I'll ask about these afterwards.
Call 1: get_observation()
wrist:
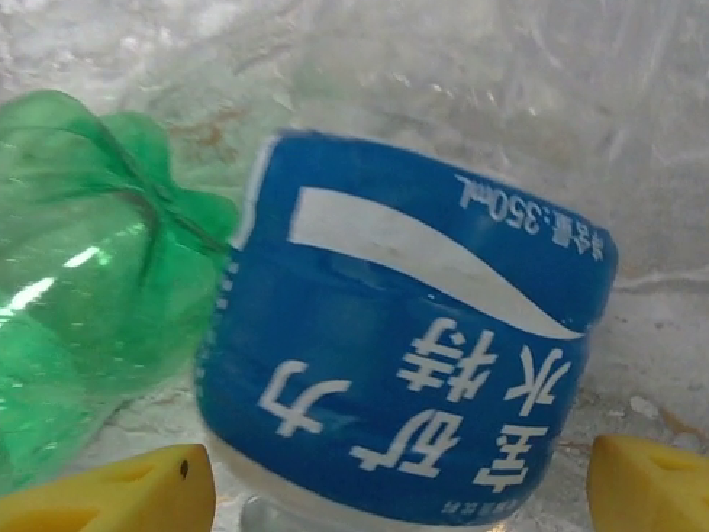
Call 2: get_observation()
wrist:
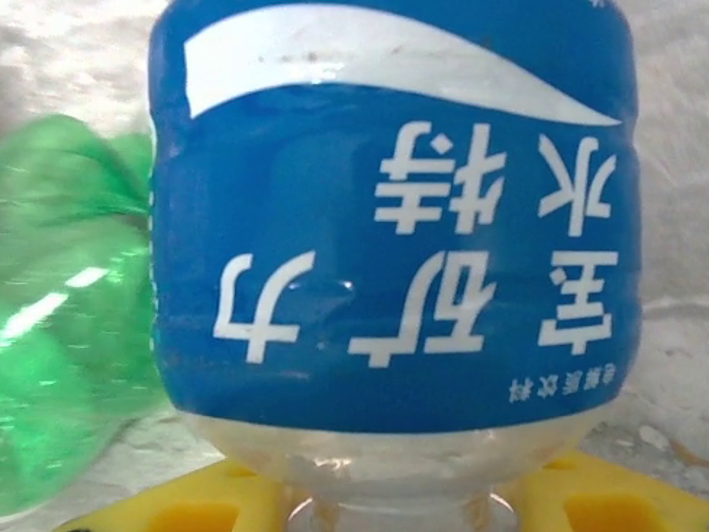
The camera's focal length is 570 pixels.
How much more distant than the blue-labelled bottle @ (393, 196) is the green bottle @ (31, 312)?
Depth difference is 42 mm.
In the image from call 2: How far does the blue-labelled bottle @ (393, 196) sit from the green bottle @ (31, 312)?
Looks like 74 mm.
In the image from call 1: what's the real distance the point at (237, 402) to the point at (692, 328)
Close to 94 mm.
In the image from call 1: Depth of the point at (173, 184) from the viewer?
About 127 mm.
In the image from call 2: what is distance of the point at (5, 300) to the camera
Close to 102 mm.
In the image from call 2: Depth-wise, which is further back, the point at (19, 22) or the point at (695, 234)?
Farther: the point at (19, 22)
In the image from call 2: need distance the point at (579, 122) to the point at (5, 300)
It comes to 97 mm.
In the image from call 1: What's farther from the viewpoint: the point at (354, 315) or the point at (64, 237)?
The point at (64, 237).
